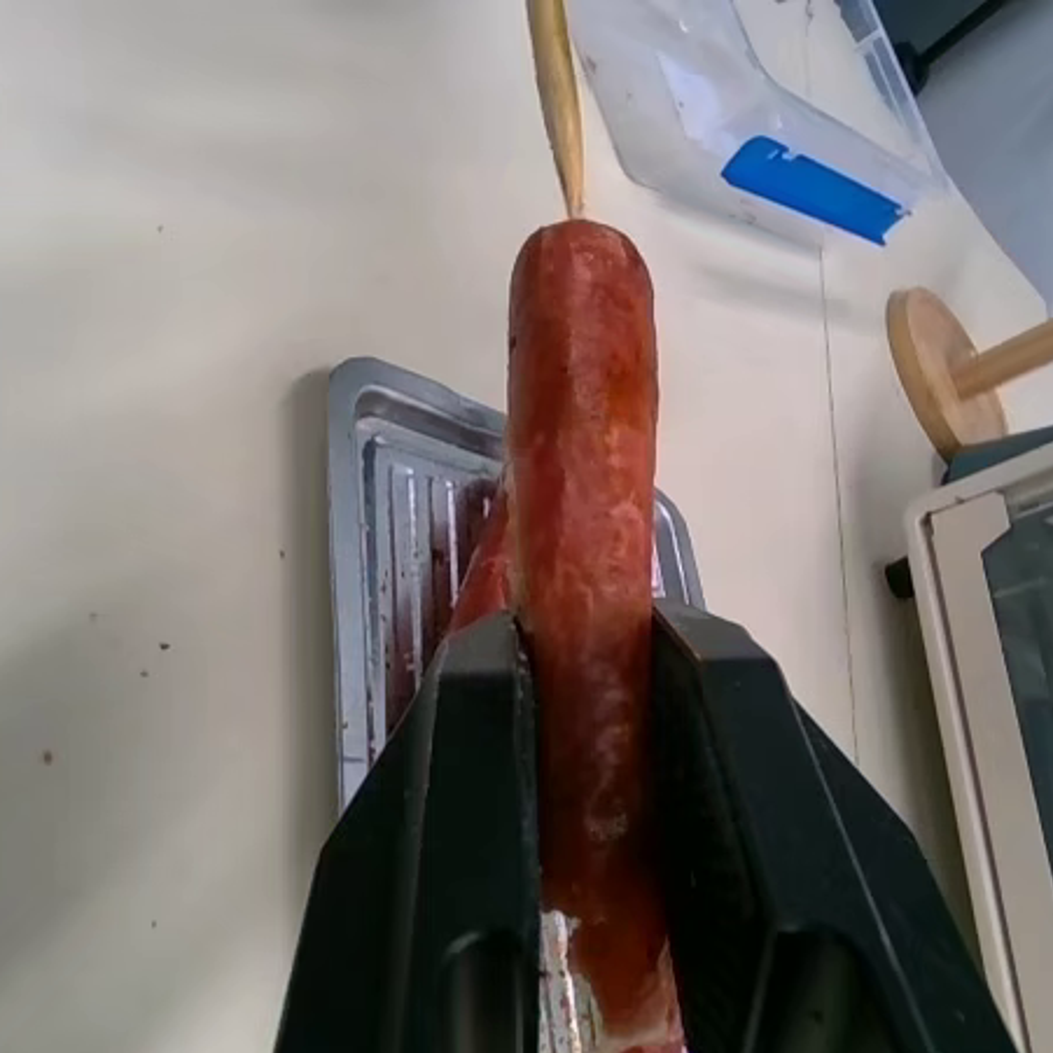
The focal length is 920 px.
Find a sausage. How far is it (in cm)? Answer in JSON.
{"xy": [582, 339], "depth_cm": 9.3}
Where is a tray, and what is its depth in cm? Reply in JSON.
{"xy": [416, 449], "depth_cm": 21.7}
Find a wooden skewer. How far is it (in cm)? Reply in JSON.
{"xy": [561, 138], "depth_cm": 12.1}
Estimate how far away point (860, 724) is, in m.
0.346
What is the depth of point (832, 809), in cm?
6.5
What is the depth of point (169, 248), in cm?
19.2
